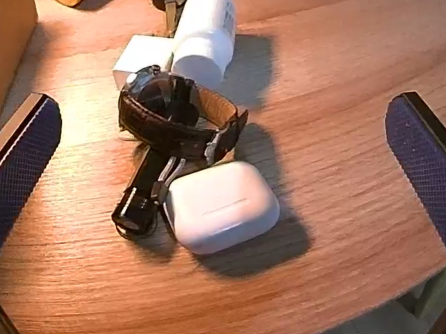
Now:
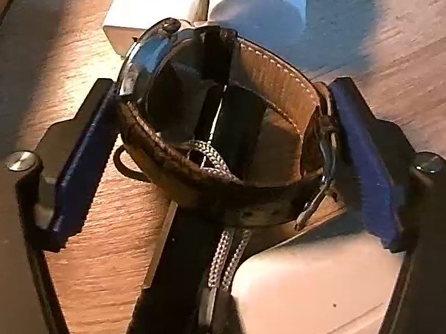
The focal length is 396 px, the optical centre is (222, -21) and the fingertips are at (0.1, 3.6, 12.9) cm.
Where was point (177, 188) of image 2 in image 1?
[151, 133]
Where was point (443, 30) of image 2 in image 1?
[312, 88]
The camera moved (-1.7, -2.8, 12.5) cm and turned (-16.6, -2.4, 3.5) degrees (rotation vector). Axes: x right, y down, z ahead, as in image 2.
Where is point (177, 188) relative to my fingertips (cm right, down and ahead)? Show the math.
Match in image 1: (151, 133)
Lens distortion: large, but it mostly cancels out here
Corrected for the turn = (151, 133) rotated by (16.6, 2.4, -3.5) degrees = (178, 14)
Shift in y = 14 − 188 = -174 px
Pixels from centre = 14 − (-21) = 35 px
Depth = (focal length × move down − pixels from centre × move ahead) ÷ shift = (396 × (-2.8) − 35 × 12.5) ÷ (-174) = (-1108.8 − 437.5) ÷ (-174) = -1546.3 ÷ (-174) = 8.9 cm
Right of the camera ≈ -1.1 cm
Down from the camera ≈ 5.3 cm
Offset = (right, down, depth) − fingertips = (-1.1, 5.3, 8.9) − (0.1, 3.6, 12.9) = (-1.2, 1.7, -4.0) cm
Would closing now pinch that exact spot? maybe
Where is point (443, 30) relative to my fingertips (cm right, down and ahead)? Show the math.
Match in image 1: (312, 88)
Lens distortion: too large to triangulate
Estimated depth ≈ 14.5 cm
Right of the camera ≈ 9.2 cm
Down from the camera ≈ 2.1 cm
Offset = (right, down, depth) − fingertips = (9.2, 2.1, 14.5) − (0.1, 3.6, 12.9) = (9.1, -1.5, 1.6) cm
Would closing now pinch that exact spot? no
